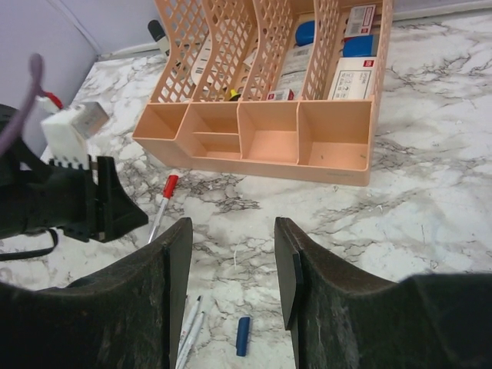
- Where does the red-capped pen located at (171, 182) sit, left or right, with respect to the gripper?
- left
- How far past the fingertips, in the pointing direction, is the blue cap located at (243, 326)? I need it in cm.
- about 1.6 cm
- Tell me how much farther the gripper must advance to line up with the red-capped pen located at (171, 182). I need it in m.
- about 0.231 m
